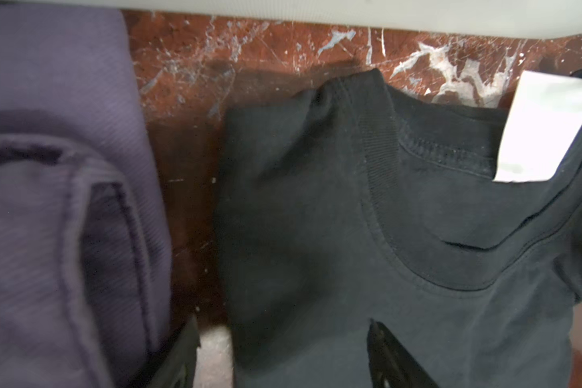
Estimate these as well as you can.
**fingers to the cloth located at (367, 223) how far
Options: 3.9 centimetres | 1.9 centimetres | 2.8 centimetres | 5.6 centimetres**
5.6 centimetres

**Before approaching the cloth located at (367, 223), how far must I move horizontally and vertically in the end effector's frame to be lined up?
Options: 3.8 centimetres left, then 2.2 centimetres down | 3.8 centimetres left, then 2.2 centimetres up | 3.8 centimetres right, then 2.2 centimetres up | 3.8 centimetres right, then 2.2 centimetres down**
3.8 centimetres right, then 2.2 centimetres up

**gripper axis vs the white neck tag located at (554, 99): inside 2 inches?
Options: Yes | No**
No

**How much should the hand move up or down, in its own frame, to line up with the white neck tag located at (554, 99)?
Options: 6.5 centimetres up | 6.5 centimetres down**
6.5 centimetres up

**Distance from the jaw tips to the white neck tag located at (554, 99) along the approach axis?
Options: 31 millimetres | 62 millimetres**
62 millimetres

